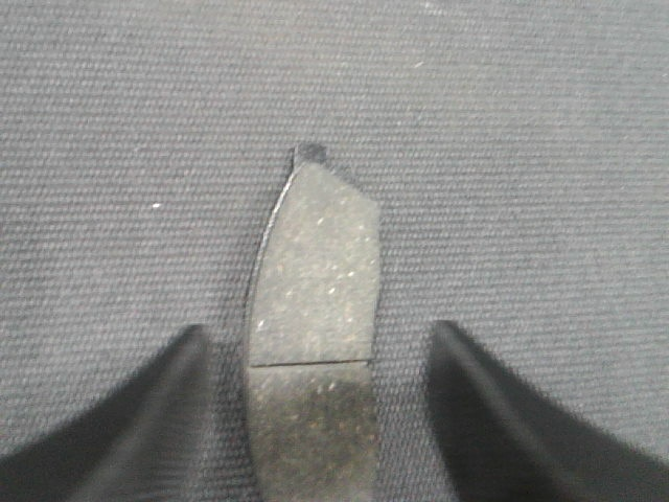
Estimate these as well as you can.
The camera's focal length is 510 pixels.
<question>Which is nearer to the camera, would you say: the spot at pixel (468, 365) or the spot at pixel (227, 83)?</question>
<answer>the spot at pixel (468, 365)</answer>
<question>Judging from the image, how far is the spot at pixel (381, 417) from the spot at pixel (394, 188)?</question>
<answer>69 mm</answer>
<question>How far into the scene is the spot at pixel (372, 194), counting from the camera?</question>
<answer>159 mm</answer>
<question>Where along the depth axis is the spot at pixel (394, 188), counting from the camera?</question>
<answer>160 mm</answer>
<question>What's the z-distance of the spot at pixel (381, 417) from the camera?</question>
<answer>153 mm</answer>
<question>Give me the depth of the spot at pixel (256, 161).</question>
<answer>153 mm</answer>
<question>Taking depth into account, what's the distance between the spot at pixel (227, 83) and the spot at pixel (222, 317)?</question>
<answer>69 mm</answer>
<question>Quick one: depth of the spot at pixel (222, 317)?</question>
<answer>147 mm</answer>
